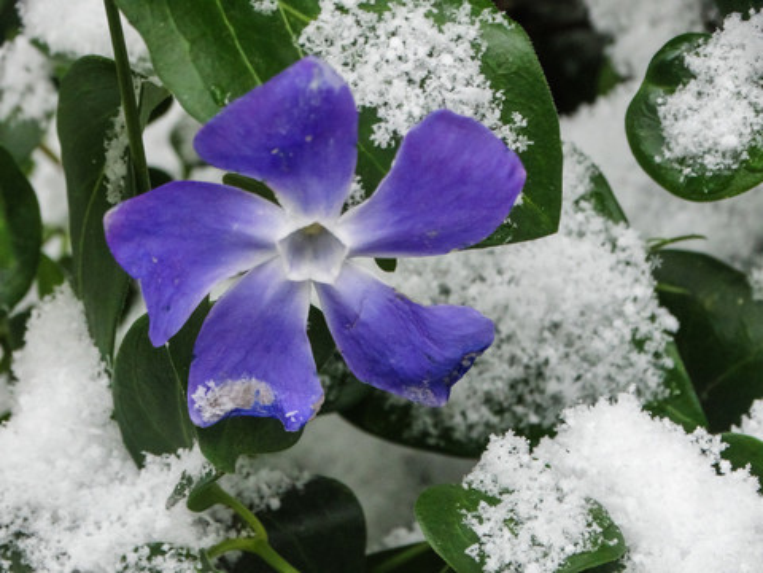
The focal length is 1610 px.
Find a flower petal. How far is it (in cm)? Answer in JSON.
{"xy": [437, 191], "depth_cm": 15.7}
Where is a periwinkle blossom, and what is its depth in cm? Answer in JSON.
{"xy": [312, 249], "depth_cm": 17.2}
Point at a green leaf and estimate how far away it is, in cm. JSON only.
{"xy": [89, 187], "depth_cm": 19.9}
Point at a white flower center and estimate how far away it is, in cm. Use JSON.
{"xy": [312, 253], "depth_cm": 17.2}
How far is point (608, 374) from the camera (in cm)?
19.6
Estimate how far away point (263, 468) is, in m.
0.209
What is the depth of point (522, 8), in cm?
25.9
